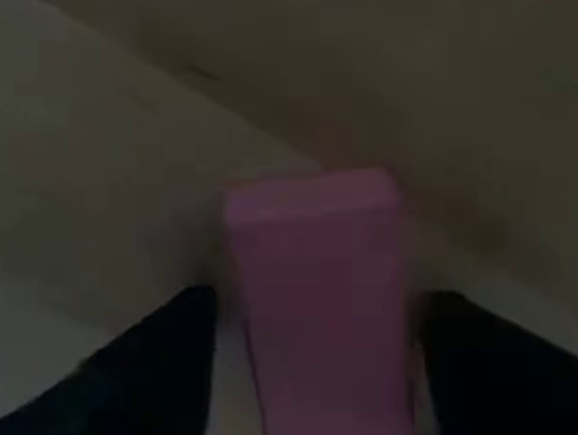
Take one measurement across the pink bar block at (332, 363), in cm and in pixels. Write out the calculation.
True span: about 2.1 cm
Opposite edges: (254, 368), (407, 360)
Apparent span = sqrt((407 - 254)^2 + (368 - 360)^2) = 153 px
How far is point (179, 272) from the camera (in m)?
0.10
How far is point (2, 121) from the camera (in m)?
0.09
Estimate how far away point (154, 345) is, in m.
0.08
